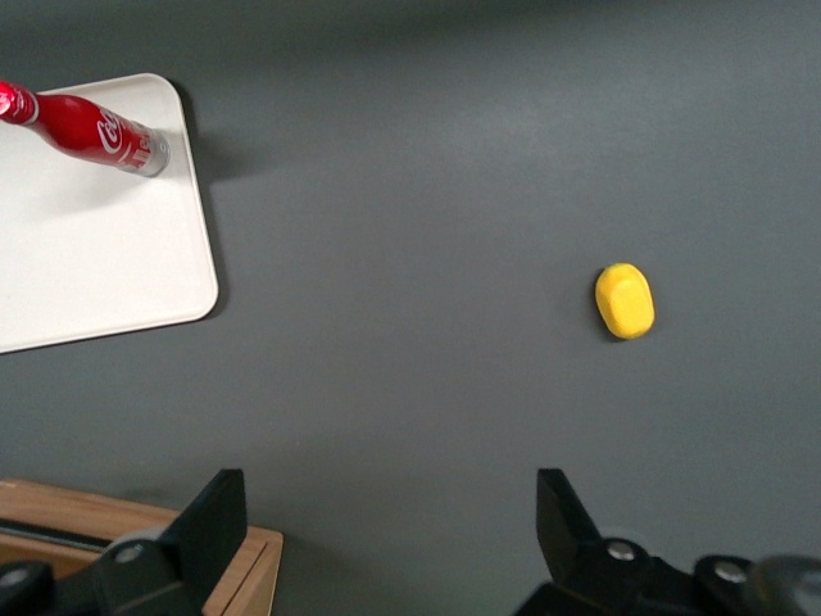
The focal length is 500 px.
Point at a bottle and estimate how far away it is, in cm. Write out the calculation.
Location: (95, 131)
Edges: (71, 156), (90, 100)
Size in the image = √((90 - 71)² + (156 - 100)²) = 59 px
True size ≈ 5.2 cm
Distance from the camera = focal length · true size / size in the image = 500 · 5.2 / 59 = 44.1 cm
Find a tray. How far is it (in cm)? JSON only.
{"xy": [104, 256], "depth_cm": 54.7}
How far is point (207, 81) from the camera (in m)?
0.530
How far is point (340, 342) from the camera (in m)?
0.555
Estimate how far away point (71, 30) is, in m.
0.526
